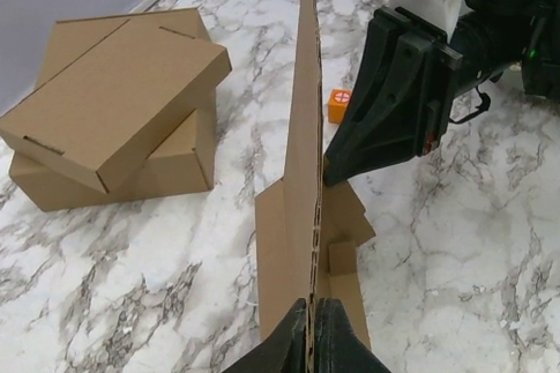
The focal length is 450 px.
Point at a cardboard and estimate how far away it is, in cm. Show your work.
Position in the image: (97, 119)
Edge pixels: (44, 165), (199, 39)
Apparent span = √((199 − 44)² + (165 − 39)²) = 200 px
Real span ≈ 20.7 cm
Distance = focal length × real span / apparent span = 450 × 20.7 / 200 = 46.6 cm
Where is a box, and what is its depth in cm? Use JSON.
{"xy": [179, 166], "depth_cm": 46.2}
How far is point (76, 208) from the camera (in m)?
0.49
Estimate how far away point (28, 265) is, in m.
0.45
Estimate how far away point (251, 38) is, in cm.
64.9
